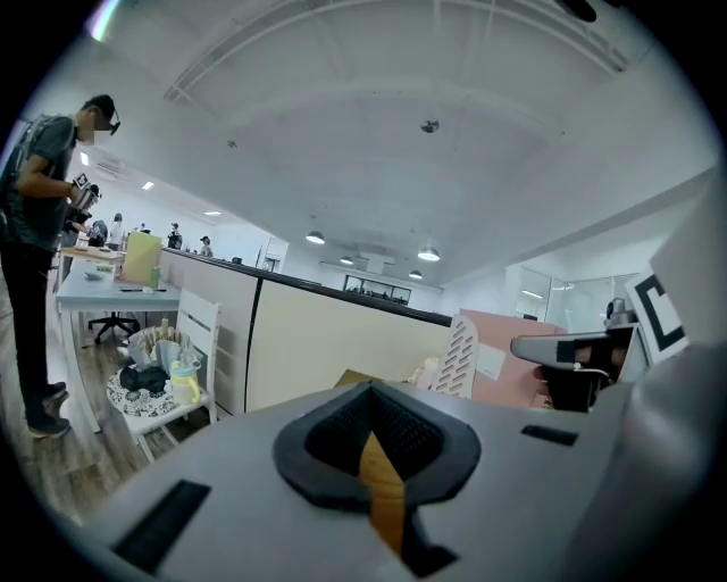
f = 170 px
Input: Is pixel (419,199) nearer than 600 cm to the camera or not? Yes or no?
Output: Yes.
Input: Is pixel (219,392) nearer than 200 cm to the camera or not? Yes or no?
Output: Yes.
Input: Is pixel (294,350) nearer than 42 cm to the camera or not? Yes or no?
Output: No.
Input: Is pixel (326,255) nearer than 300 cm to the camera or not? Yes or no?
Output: No.
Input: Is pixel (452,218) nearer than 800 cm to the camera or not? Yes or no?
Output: Yes.
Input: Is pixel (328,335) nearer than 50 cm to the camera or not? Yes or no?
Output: No.
